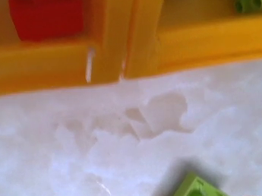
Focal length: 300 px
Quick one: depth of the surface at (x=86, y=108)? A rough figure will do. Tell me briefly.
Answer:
The distance from the camera to the surface at (x=86, y=108) is 0.18 meters.
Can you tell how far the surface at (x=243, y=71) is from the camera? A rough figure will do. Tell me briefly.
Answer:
The range from the camera to the surface at (x=243, y=71) is 0.20 meters.
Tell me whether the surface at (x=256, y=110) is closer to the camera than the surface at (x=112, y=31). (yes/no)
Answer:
no
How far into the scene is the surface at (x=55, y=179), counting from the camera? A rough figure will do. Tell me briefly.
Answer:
The camera sees the surface at (x=55, y=179) at a depth of 0.18 meters.
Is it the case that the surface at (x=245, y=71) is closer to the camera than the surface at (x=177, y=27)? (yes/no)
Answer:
no
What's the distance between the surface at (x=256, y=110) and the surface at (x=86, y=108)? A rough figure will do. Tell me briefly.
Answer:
As the crow flies, the surface at (x=256, y=110) to the surface at (x=86, y=108) is 0.11 meters.
